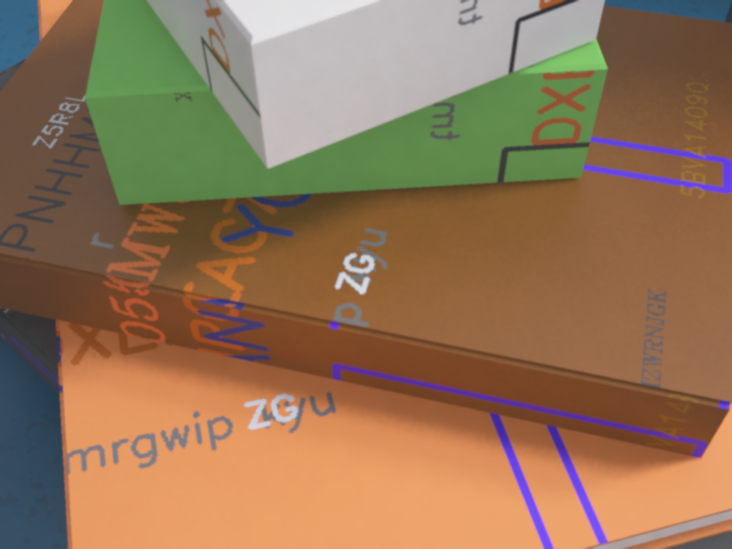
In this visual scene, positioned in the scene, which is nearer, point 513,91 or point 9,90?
point 513,91

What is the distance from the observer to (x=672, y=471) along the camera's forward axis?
0.586ft

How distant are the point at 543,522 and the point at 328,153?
8.6cm

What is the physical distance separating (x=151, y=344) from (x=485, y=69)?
94 mm

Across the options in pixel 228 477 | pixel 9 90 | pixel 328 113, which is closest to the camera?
pixel 328 113

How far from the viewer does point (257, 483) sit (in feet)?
0.584

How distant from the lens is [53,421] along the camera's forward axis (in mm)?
228

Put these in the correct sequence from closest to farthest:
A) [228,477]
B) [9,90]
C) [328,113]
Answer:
[328,113], [228,477], [9,90]

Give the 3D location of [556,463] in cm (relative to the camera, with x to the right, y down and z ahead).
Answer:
(3.8, 3.8, 18.0)

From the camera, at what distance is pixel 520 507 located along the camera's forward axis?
0.174m

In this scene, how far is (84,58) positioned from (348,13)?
11.3 centimetres

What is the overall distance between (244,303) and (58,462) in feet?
0.250

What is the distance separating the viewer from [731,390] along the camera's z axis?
0.548 feet

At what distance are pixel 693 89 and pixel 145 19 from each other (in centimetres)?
13.1

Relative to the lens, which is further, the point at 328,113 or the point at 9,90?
the point at 9,90

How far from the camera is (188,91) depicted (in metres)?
0.175

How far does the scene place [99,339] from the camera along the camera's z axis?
0.201m

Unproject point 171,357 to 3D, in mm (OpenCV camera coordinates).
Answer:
(-43, 18, 197)

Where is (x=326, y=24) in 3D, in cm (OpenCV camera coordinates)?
(-0.6, -4.0, 14.3)

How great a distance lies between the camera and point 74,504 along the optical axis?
0.176 metres

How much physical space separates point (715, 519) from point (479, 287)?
6.7cm

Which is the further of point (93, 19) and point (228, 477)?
point (93, 19)

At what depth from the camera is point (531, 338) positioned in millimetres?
175
